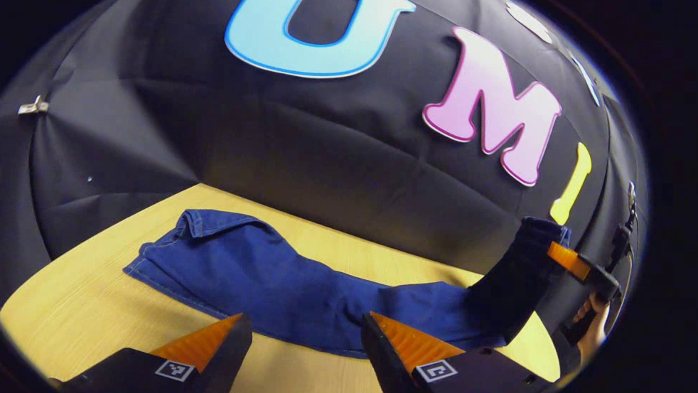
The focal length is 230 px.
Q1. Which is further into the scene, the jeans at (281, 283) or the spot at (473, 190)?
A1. The spot at (473, 190)

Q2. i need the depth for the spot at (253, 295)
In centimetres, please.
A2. 24.8 cm

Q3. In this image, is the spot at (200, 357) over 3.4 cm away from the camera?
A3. Yes

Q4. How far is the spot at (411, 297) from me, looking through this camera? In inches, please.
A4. 12.3 in

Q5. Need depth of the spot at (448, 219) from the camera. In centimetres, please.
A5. 48.4 cm

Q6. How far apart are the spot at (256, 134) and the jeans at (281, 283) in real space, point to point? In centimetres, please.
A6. 30.0 cm

